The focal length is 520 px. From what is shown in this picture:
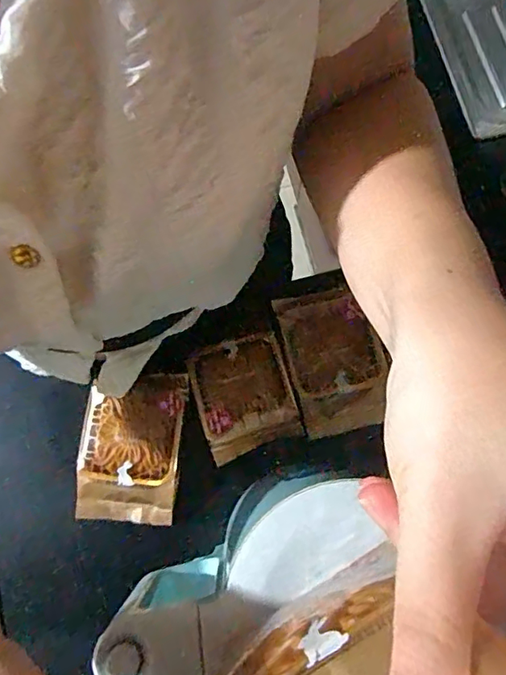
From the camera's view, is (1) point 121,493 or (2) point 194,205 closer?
(2) point 194,205

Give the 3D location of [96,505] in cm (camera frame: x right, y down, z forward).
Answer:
(-14.2, 15.2, 47.5)

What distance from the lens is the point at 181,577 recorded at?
1.222 ft

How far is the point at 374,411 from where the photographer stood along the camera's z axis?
486 millimetres

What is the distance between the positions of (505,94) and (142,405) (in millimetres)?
561

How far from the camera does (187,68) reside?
7.79 inches

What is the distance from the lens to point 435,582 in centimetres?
12.9

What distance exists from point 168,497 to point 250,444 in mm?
89

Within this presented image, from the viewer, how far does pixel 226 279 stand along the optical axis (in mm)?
328

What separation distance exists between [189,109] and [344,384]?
0.33 m

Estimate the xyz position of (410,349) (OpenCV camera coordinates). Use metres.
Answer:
(0.048, 0.004, 0.160)

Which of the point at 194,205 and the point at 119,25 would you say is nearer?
the point at 119,25

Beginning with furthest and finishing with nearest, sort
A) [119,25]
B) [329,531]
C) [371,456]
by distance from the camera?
[371,456] → [329,531] → [119,25]

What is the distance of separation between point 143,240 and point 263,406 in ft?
0.90

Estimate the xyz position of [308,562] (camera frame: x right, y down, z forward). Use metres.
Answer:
(0.026, 0.106, 0.247)

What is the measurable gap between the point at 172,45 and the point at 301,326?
1.106ft

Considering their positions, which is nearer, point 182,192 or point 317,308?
point 182,192

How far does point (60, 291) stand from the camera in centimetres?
24.9

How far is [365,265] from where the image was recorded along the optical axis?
225mm

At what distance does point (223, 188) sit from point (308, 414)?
0.955 ft

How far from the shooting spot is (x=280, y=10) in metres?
0.20

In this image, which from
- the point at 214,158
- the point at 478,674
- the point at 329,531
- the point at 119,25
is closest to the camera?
the point at 478,674

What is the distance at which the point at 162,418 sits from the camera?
48.6 centimetres
